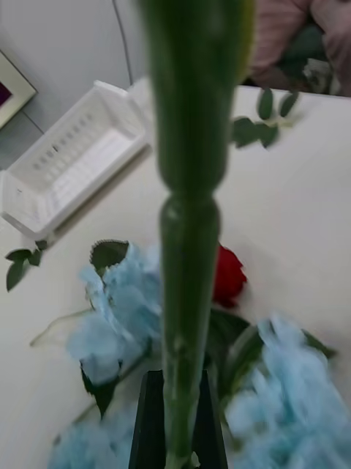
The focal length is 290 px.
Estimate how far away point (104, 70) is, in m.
2.112
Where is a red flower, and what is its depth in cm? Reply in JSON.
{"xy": [229, 277], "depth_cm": 30.3}
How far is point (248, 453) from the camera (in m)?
0.183
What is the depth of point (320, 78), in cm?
141.1
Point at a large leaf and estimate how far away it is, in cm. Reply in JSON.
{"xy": [265, 106], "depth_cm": 46.5}
